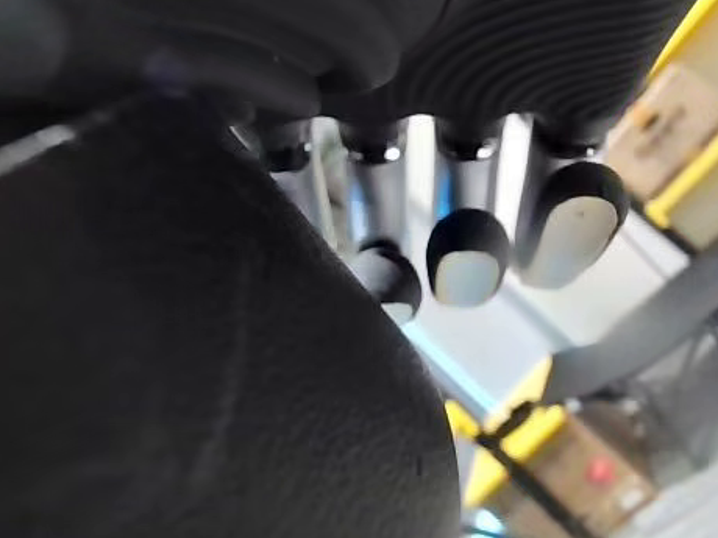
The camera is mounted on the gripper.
- housing position in the image: (x=145, y=417)
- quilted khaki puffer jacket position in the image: not in view
- depth at the point at (x=222, y=88): 6.3 centimetres
